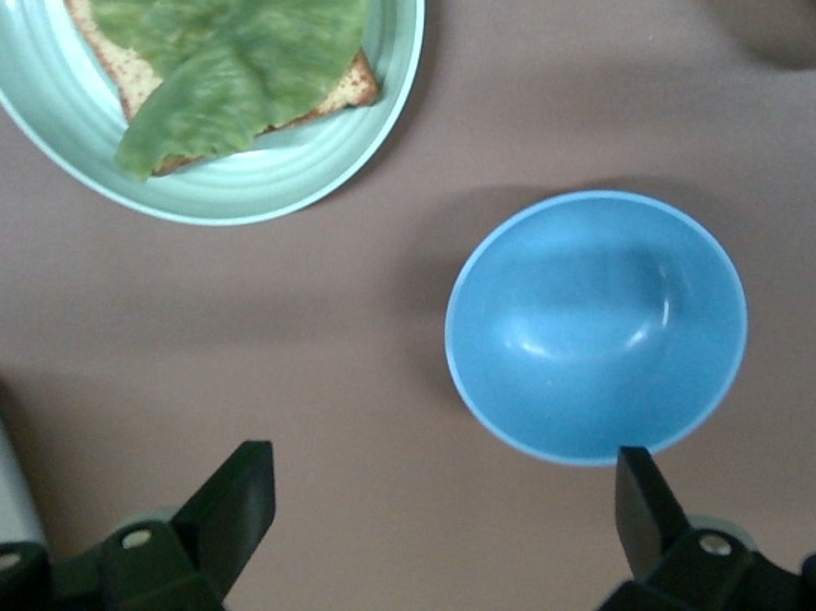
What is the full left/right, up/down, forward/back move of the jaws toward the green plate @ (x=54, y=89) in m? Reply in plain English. Should be 0.186 m to the left, 0.130 m up and 0.112 m forward.
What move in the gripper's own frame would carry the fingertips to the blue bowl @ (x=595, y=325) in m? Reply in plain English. To get to the blue bowl @ (x=595, y=325): 0.071 m to the right, 0.013 m up and 0.149 m forward.
